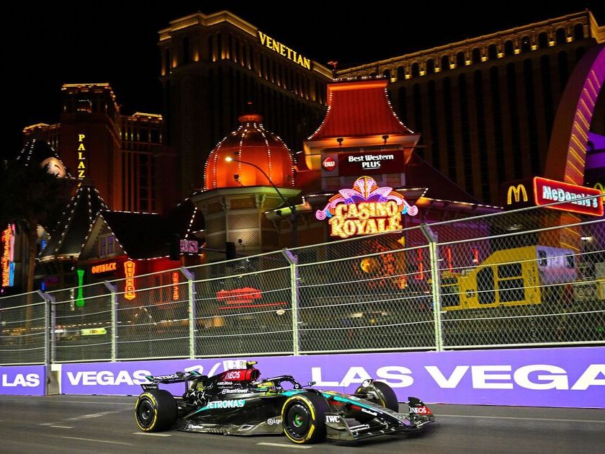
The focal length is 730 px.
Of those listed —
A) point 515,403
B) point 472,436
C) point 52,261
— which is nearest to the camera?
point 472,436

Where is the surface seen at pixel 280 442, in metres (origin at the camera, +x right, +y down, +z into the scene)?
(-0.26, 2.53, 8.59)

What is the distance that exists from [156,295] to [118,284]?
179cm

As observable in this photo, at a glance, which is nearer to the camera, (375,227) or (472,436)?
(472,436)

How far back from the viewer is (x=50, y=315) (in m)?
17.6

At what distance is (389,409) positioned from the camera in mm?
8157

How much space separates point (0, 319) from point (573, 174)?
19.6 m

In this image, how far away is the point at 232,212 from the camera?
4223 cm

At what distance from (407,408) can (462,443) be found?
9.36 ft

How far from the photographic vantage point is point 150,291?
14929 millimetres

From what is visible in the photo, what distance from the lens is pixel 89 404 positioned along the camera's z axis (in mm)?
14406

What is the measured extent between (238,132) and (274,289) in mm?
32481

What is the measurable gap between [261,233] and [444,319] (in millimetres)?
31287

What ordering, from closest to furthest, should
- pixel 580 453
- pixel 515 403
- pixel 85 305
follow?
pixel 580 453, pixel 515 403, pixel 85 305

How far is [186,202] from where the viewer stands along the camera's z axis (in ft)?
182

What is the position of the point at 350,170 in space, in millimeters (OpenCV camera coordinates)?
(2482, -2939, 38144)

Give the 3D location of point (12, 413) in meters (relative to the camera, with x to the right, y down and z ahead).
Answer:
(-5.37, 3.45, 13.36)

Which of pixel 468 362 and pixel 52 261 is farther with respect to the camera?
pixel 52 261

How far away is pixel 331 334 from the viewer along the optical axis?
1214cm

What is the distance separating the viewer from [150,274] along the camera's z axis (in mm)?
14805

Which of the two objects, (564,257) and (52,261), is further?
(52,261)

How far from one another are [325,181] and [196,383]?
29.8 m

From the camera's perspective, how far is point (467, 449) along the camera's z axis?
7368 millimetres
